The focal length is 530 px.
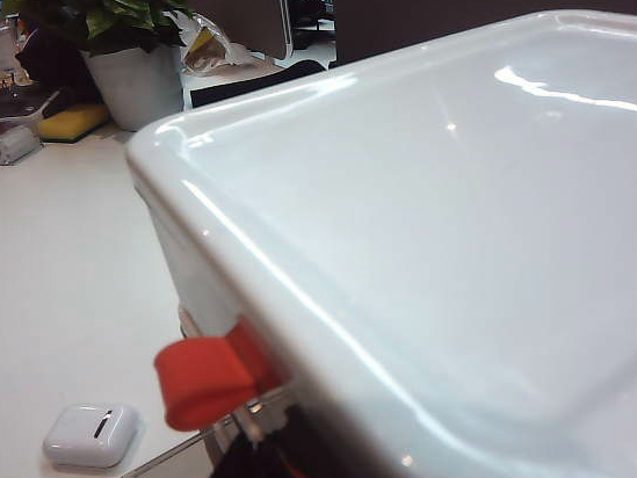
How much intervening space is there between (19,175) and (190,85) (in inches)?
16.72

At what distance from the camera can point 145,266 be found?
0.55 meters

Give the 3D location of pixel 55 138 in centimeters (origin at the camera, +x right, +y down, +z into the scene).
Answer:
(-45.3, -17.3, 90.7)

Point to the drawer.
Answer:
[485,207]

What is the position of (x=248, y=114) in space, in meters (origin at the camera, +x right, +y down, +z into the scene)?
(-0.018, -0.033, 0.140)

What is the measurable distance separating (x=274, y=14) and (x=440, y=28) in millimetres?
559

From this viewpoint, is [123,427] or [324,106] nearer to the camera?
[324,106]

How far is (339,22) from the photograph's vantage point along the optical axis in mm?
892

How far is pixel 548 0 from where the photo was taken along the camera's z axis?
53.1cm

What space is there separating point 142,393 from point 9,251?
1.049 ft

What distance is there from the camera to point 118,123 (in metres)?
0.92

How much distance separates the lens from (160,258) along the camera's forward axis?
55.5cm

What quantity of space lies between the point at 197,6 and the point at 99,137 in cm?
58.7

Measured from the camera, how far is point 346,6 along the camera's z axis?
2.810 ft

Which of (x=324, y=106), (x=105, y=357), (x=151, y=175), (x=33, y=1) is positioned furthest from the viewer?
(x=33, y=1)

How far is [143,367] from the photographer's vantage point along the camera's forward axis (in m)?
0.42

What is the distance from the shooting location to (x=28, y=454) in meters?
0.36

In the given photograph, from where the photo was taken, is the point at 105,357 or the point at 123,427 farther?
the point at 105,357
